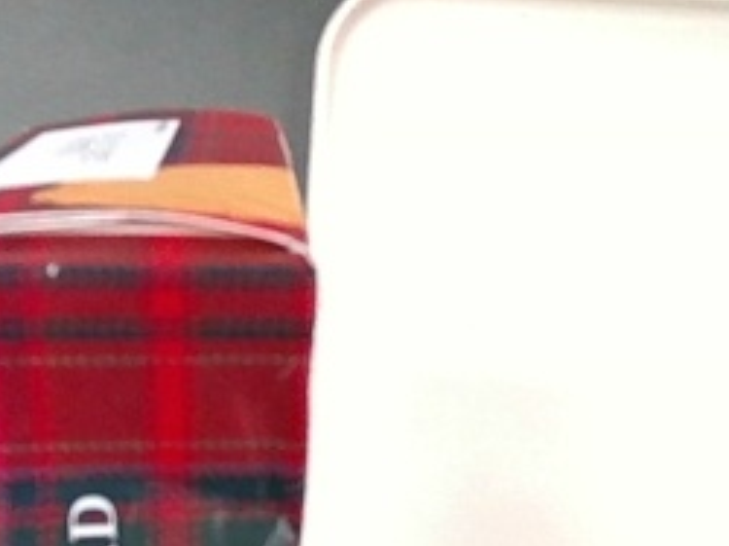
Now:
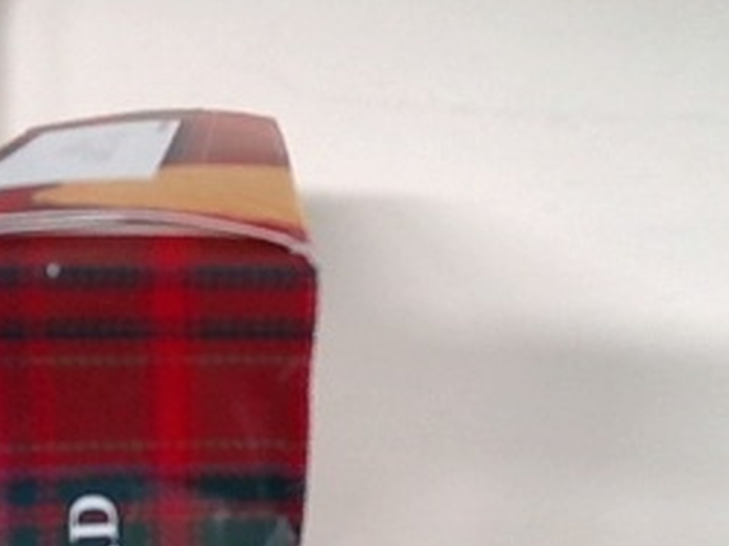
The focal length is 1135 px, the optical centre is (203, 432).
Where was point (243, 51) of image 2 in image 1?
[480, 83]
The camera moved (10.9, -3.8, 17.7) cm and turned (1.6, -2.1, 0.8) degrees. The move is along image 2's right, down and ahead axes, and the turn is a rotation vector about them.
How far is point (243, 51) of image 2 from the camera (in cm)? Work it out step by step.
In image 1: (480, 83)
Lens distortion: small
With the camera's turn undone = (480, 83) rotated by (-1.6, 2.1, -0.8) degrees = (517, 110)
Shift in x = 517 - 243 = 274 px
Pixels from centre = 517 - 203 = 314 px
Depth = (focal length * move right - pixels from centre * move ahead) / shift = (1135 * 10.9 - 314 * 17.7) / 274 = (12371.5 - 5557.8) / 274 = 6813.7 / 274 = 24.9 cm
